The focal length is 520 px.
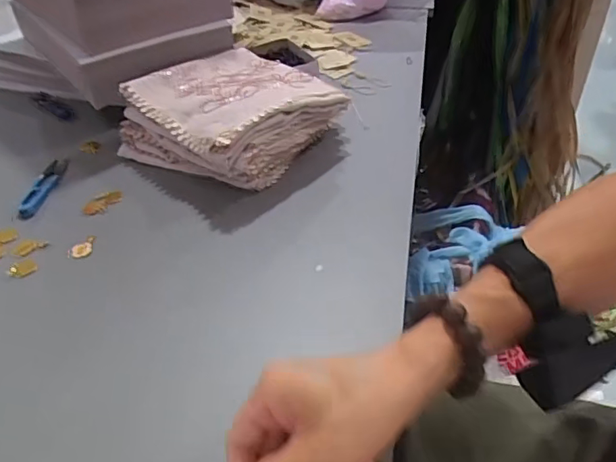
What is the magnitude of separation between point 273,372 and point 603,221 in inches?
9.31

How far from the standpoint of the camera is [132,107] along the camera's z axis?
0.587 m

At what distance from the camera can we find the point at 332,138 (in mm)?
631

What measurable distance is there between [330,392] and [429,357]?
60mm

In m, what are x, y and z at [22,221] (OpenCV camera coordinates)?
(-0.291, -0.010, 0.539)

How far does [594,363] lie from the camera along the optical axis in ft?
1.049

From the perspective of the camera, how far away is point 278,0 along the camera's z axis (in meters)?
1.003

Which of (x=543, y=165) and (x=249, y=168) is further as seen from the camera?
(x=543, y=165)

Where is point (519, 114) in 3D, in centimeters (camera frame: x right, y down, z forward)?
(47.1, -26.0, 116.3)

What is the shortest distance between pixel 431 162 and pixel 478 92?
18.6 centimetres

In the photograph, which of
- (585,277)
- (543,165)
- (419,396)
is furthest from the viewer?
(543,165)

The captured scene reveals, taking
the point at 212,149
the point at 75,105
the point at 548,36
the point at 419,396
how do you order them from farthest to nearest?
the point at 548,36 > the point at 75,105 > the point at 212,149 > the point at 419,396

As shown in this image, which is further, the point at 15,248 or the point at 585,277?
the point at 15,248

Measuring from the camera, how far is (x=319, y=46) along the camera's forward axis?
32.26 inches

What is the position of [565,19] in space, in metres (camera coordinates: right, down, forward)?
(0.525, -0.431, 1.063)

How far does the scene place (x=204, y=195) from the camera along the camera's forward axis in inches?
23.54

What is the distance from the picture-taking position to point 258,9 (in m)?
0.901

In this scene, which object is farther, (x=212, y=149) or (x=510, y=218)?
(x=510, y=218)

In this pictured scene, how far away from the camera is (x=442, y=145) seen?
1188 mm

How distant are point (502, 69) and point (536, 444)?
2.981 ft

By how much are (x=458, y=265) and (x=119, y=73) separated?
28.73 inches

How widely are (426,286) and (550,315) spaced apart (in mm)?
701

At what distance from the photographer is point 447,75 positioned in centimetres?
112.0
